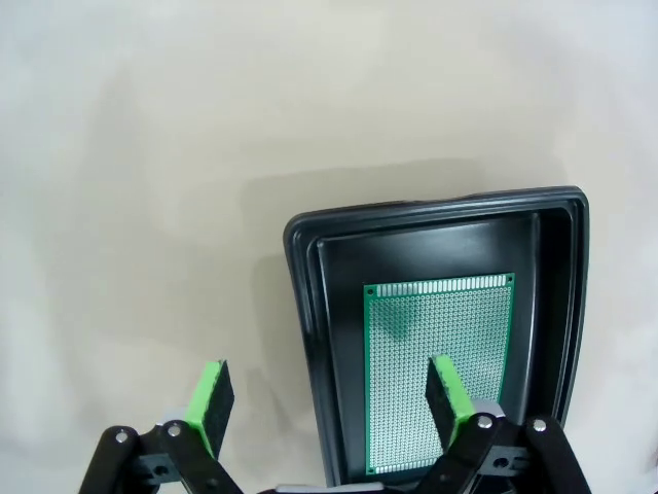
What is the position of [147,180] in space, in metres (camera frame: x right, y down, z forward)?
(-0.082, -0.033, 0.153)

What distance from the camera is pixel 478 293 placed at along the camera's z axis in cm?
17.5

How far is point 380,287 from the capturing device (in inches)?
6.74

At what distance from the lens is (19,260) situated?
153 millimetres

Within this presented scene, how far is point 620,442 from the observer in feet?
0.726

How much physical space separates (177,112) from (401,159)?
103 mm

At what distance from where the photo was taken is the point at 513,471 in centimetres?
8.7

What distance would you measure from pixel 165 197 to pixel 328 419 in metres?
0.122

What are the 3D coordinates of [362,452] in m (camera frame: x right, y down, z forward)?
(0.019, 0.114, 0.190)

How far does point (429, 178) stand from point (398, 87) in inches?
1.72

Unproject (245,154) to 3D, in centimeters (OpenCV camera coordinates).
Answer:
(-3.6, -4.2, 15.5)

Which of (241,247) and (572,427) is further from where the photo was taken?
(572,427)

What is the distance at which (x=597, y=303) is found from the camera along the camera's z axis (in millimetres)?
187

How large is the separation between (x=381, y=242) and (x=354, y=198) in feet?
0.078

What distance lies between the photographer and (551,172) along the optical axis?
0.168 metres

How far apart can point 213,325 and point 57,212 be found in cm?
10.0

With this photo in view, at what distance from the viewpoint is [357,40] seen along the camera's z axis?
5.83 inches

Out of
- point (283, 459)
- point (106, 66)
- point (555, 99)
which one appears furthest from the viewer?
point (283, 459)

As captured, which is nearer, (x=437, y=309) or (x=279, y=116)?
(x=279, y=116)

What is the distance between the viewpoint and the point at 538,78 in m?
0.157

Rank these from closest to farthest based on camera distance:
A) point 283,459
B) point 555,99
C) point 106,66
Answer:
point 106,66
point 555,99
point 283,459

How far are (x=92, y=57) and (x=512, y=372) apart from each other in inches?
11.06
